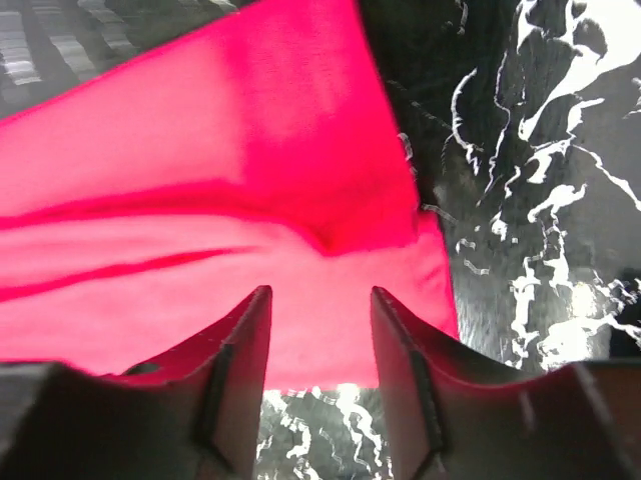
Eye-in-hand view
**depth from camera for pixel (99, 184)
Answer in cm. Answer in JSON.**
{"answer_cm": 18.6}

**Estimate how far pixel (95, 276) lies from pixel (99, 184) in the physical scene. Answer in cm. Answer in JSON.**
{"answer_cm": 6.5}

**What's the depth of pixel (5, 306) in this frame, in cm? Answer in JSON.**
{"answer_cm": 24.9}

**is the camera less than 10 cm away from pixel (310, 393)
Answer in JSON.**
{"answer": false}

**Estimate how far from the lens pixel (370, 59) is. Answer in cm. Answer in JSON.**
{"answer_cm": 14.0}

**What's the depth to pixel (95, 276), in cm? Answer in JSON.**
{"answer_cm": 22.4}

